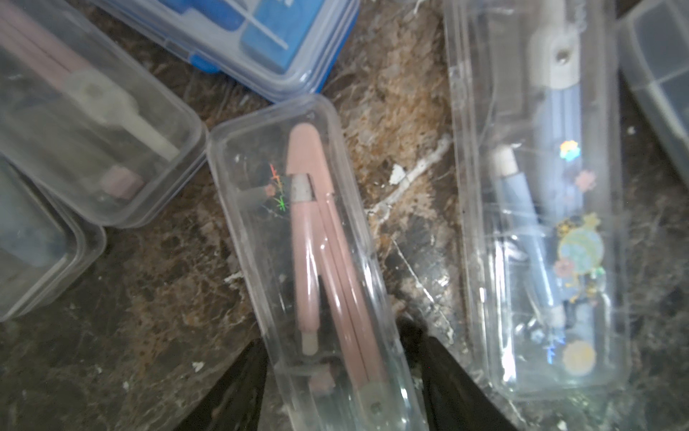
Input: How far does the spot at 160,358 lie from the point of view of this shot in mm? Tell me briefly.
Output: I'd estimate 101 millimeters.
Input: Please tell me the depth of the spot at 187,404 as seen from the camera. In mm, please. Tell me briefly.
Output: It's about 102 millimeters away.
Input: Can you estimate how far the spot at 265,219 is from the spot at 396,114 in mm? Tell me briefly.
Output: Around 63 millimeters, point to point.
Input: Is the spot at 265,219 more than 60 millimeters from where the picture was taken? (Y/N)
Output: Y
Input: depth of the spot at 396,114
In mm, please. Tell me briefly.
Output: That's 91 millimeters.
Input: Check: the spot at 526,369 nearer than 35 millimeters to camera? (Y/N)
Output: N
Input: From the spot at 141,251, how far is the spot at 160,358 in mm? Tell me briefly.
Output: Approximately 43 millimeters.
